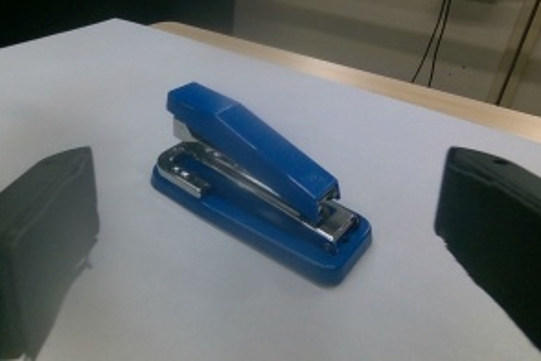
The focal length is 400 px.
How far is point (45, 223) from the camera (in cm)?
6.9
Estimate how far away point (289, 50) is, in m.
1.615
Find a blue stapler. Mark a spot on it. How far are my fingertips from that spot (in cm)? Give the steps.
Where the fingertips would meet: pixel (260, 162), depth ~ 11.2 cm
Blue stapler: pixel (236, 174), depth ~ 22.5 cm
Ahead = object depth - fingertip depth = 22.5 - 11.2 = 11.3 cm
Right of the fingertips ~ -0.5 cm
Down from the fingertips ~ 1.3 cm
Distance = sqrt(ahead**2 + right**2 + down**2) = sqrt(11.3**2 + (-0.5)**2 + 1.3**2) = 11.4 cm
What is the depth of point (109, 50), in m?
0.470
